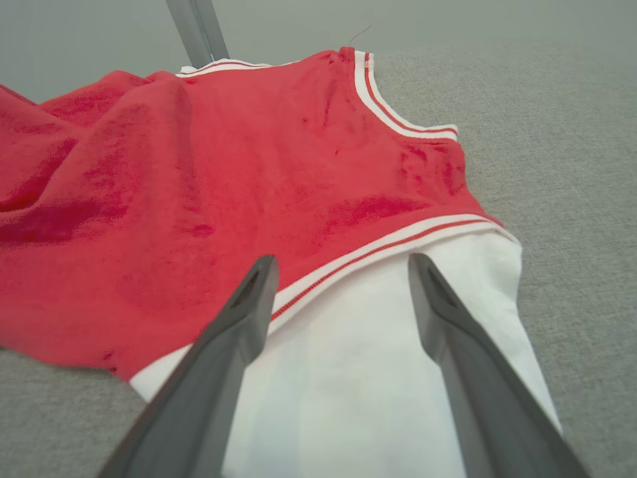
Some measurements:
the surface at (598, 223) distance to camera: 0.149 m.
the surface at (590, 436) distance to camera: 0.099 m.
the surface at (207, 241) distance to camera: 0.167 m.
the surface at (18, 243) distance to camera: 0.172 m.
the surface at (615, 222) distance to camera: 0.148 m.
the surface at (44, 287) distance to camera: 0.158 m.
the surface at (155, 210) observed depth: 0.171 m.
